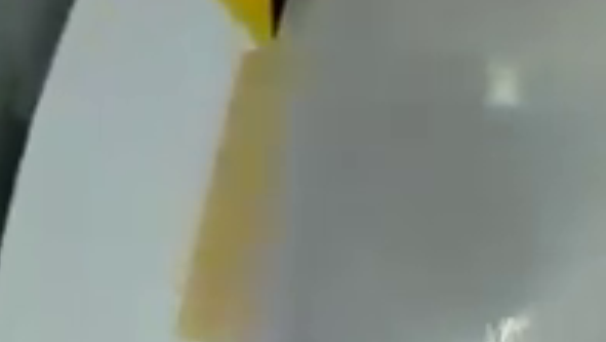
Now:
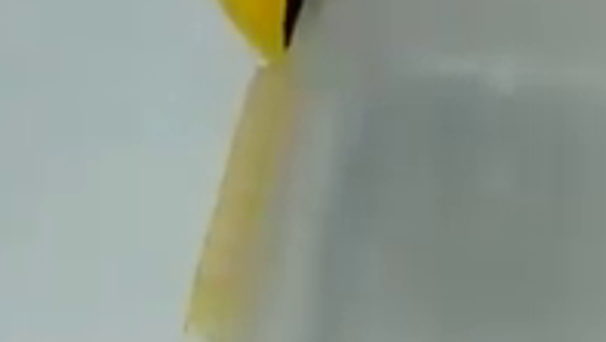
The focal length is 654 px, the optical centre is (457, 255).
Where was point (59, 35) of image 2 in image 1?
out of view
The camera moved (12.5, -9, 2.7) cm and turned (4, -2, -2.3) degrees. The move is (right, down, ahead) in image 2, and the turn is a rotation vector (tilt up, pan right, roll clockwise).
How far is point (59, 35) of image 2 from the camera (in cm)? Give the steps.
Match in image 1: out of view, so can't triangulate
Depth by eye ≈ 24.3 cm
